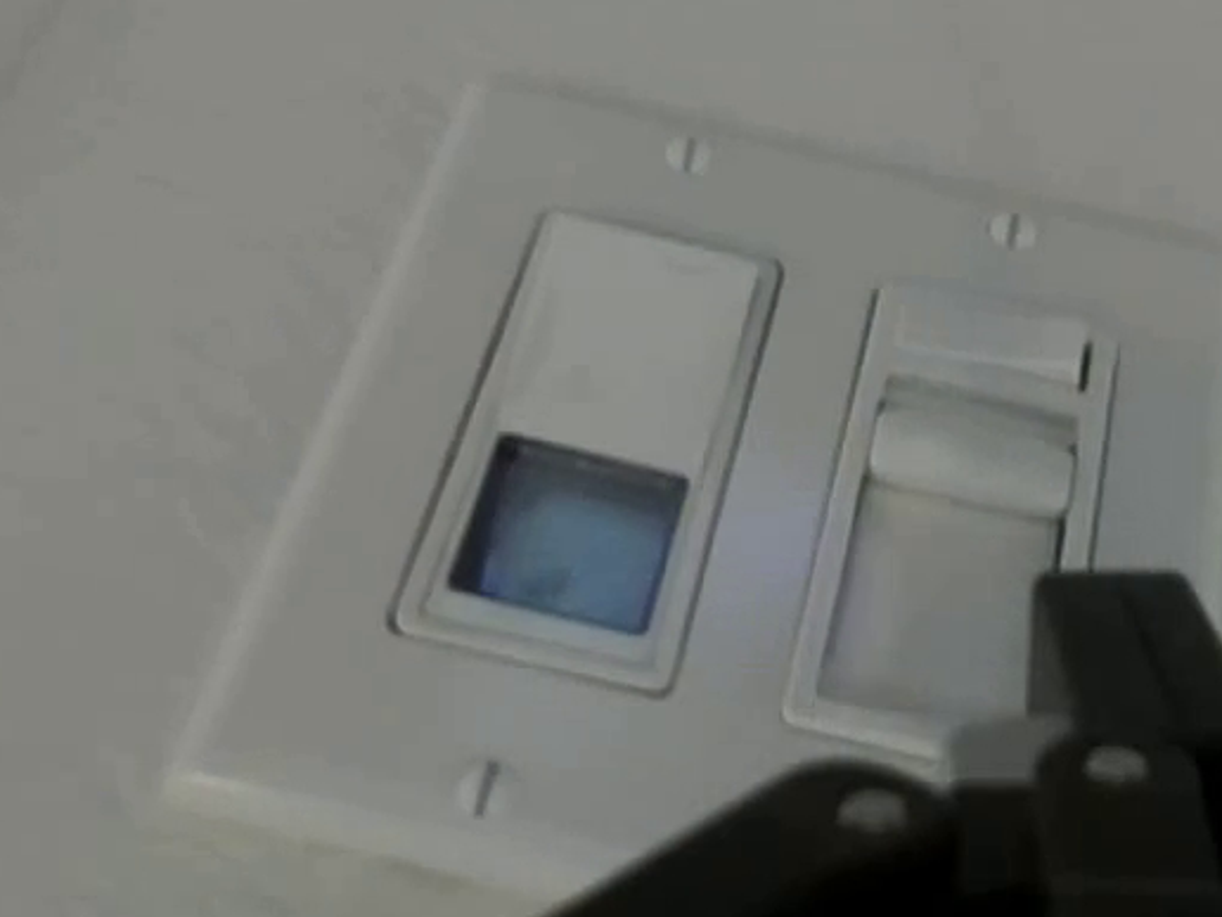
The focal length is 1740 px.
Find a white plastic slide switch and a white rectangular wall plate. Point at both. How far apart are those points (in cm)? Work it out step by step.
White plastic slide switch: pixel (583, 477), depth ≈ 21.4 cm
White rectangular wall plate: pixel (773, 387), depth ≈ 22.4 cm
Difference in the image plane ≈ 2.6 cm
Depth difference = 22.4 - 21.4 = 1.0 cm
Distance = √(difference in the image plane² + depth difference²) = √(2.6² + 1.0²) = 2.8 cm
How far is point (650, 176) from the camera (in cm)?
24.2
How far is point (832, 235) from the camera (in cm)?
24.0
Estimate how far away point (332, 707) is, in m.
0.195
